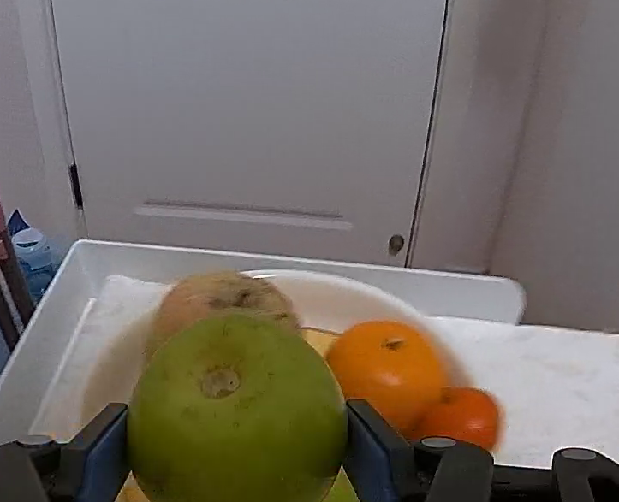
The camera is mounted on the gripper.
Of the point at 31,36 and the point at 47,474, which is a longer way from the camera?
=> the point at 31,36
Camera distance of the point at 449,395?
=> 0.279 m
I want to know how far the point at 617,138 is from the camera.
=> 0.814 m
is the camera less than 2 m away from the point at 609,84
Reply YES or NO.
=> YES
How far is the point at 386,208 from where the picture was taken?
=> 1.392 m
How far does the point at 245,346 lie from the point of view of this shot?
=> 0.134 m
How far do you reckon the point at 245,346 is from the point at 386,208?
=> 1.276 m
